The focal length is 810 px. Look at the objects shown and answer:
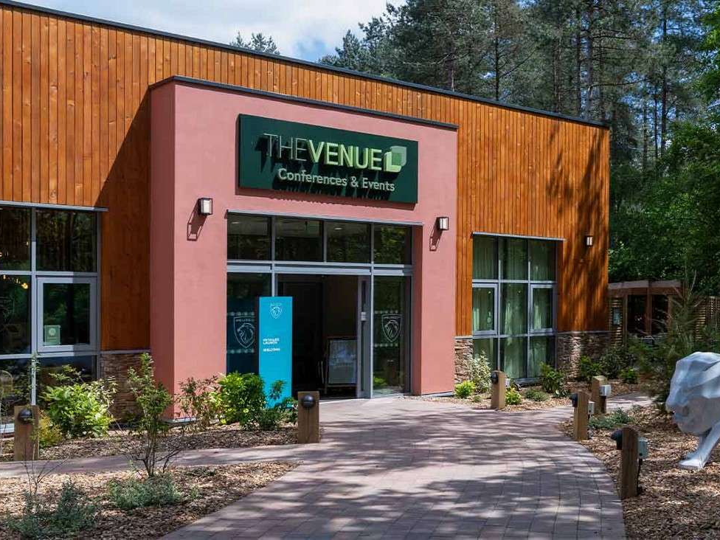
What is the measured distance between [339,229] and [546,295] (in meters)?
6.50

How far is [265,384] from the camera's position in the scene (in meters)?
12.9

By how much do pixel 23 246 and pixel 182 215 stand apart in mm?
2279

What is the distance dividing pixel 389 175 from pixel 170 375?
548cm

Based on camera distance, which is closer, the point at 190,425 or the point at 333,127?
the point at 190,425

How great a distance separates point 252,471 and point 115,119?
20.7 ft

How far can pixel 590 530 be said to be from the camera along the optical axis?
259 inches

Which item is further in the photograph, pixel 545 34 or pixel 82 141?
pixel 545 34

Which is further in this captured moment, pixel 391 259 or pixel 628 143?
pixel 628 143

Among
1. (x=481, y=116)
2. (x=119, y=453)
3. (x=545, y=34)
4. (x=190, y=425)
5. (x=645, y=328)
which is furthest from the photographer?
(x=545, y=34)

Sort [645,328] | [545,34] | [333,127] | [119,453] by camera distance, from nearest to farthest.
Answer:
[119,453] < [333,127] < [645,328] < [545,34]

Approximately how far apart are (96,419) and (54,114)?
14.5 ft

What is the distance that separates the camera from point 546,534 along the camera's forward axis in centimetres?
648

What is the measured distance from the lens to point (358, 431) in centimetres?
1149

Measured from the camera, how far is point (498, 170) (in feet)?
57.6

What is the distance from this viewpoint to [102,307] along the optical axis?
12.1 metres

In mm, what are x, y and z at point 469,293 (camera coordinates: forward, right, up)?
(16794, 2254, -479)

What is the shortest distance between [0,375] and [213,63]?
19.5 feet

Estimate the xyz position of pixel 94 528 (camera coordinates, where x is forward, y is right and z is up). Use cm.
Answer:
(647, -213, -207)

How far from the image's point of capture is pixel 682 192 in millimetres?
25011

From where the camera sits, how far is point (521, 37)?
3560cm

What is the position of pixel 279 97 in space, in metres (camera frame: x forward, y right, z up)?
(13.25, -1.32, 2.82)

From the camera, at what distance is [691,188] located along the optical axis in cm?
2149
